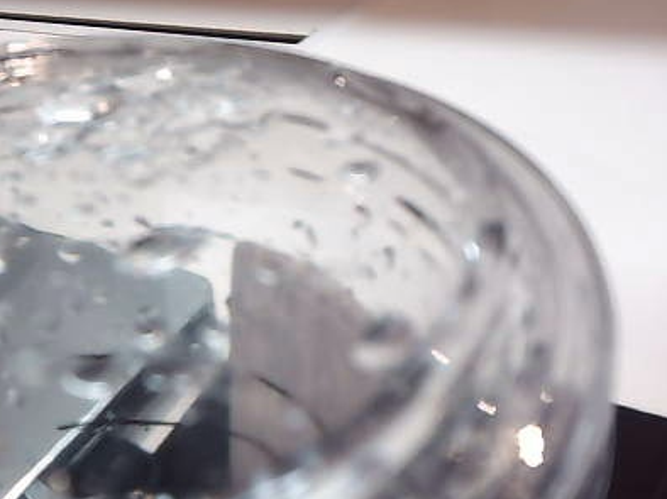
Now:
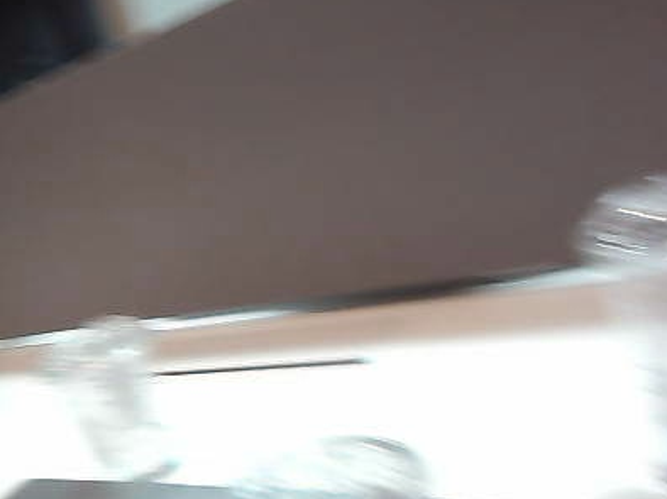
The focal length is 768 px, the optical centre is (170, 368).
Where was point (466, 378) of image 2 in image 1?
[454, 96]
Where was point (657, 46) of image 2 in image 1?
out of view
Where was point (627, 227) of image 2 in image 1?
out of view
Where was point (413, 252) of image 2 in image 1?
out of view
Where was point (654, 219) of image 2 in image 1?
out of view
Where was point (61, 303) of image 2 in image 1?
out of view
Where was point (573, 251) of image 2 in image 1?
out of view
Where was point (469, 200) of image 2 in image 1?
out of view
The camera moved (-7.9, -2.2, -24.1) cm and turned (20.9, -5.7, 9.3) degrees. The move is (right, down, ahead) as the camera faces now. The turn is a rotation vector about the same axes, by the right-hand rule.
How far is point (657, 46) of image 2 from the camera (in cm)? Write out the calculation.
Same point in image 1: out of view, so can't triangulate
Depth by eye ≈ 55.3 cm
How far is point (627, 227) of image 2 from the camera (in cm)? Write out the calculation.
Same point in image 1: out of view, so can't triangulate
Depth by eye ≈ 35.6 cm
